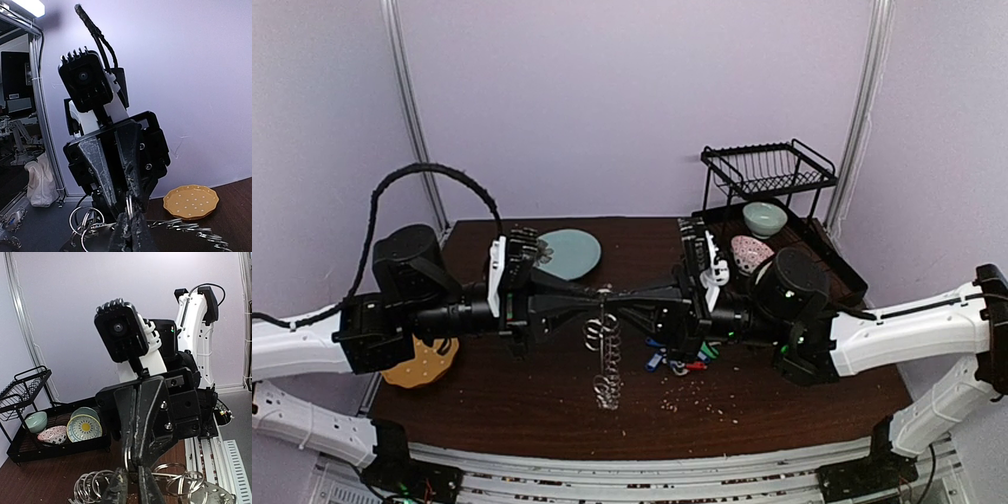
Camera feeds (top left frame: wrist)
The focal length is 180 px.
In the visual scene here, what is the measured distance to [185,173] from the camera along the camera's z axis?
2.295 ft

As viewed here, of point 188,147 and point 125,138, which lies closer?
point 125,138

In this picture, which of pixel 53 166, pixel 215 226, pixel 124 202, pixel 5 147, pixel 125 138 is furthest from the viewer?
pixel 5 147

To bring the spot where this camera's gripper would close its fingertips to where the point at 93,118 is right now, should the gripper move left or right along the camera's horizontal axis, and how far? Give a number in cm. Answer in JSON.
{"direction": "left", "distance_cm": 3.7}

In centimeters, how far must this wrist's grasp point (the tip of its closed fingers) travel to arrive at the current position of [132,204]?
1.0

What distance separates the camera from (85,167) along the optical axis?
0.553 feet

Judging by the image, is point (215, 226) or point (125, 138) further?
point (215, 226)

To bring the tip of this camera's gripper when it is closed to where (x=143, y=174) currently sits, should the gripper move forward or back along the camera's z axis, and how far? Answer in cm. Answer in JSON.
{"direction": "forward", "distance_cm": 6.2}

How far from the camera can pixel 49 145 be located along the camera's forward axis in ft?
2.26

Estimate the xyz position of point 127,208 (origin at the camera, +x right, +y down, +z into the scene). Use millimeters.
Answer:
(1, 46, 93)

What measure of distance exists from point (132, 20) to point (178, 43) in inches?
7.69

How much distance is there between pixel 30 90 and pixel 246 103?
3.189 ft

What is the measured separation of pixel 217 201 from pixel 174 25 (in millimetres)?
652

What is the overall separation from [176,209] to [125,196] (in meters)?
0.53

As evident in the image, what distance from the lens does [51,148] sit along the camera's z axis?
2.277 feet

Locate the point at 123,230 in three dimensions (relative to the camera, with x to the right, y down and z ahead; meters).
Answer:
(-0.001, 0.048, 0.072)

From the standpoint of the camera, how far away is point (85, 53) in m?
0.13

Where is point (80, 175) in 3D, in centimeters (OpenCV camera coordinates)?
(-4.6, 4.9, 17.1)

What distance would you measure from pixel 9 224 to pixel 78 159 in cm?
65.2

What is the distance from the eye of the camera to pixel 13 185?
8.237 feet

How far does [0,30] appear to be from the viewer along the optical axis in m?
2.59

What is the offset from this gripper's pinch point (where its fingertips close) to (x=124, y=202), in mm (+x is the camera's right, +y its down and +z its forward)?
(-4, -9, 6)

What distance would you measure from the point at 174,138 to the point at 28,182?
641mm

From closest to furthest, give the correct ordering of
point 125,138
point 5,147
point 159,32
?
point 125,138, point 159,32, point 5,147

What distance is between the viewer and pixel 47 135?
0.68 m

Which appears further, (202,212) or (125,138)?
(202,212)

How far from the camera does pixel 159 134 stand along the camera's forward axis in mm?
176
